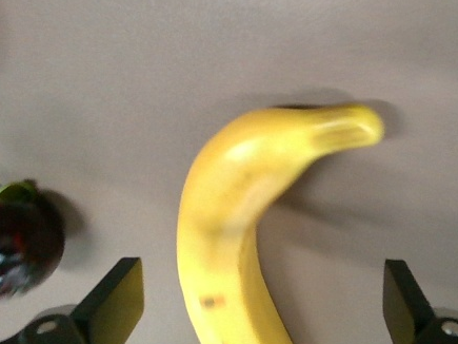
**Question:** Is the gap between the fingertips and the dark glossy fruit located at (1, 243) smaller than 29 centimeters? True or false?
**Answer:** True

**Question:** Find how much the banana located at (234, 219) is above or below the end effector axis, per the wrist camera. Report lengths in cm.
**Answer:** 2.3 centimeters up

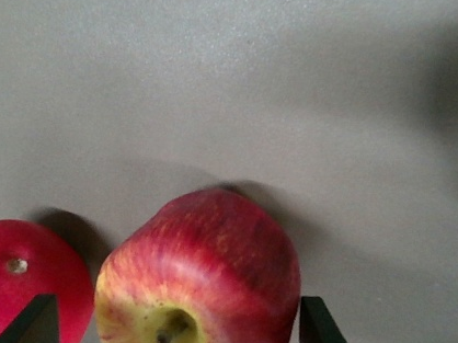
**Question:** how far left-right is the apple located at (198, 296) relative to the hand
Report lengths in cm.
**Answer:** 0.9 centimeters right

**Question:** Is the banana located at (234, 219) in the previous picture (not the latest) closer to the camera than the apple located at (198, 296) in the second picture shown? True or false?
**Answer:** False

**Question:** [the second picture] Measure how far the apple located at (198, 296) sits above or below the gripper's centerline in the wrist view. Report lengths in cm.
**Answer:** 2.5 centimeters up

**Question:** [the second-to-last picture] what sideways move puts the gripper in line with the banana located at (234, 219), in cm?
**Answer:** 1.2 centimeters left

